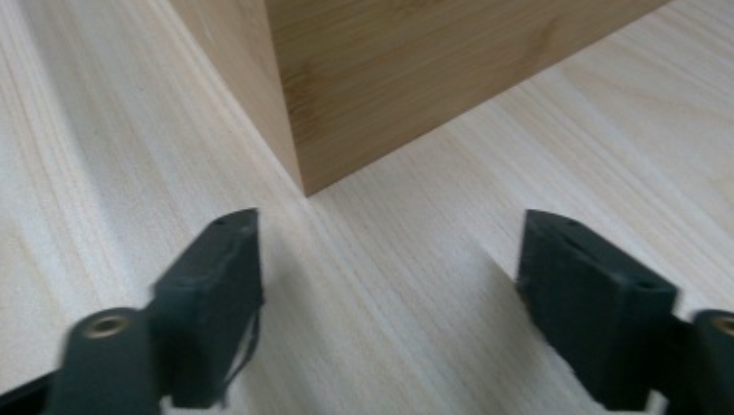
The point at column 444, row 198 and the tea box at pixel column 396, row 66 differ in depth, and the closer of them is the tea box at pixel column 396, row 66.
The point at column 25, row 291 and the point at column 233, row 0 differ in depth, and the closer of them is the point at column 233, row 0.
The point at column 462, row 246 and the point at column 638, row 306 differ in depth, and the closer of them is the point at column 638, row 306.
Measured from the camera, the point at column 510, row 221 is 11.6 centimetres away.
Along the camera's viewing axis, the point at column 62, row 269 is 10.6 centimetres out.
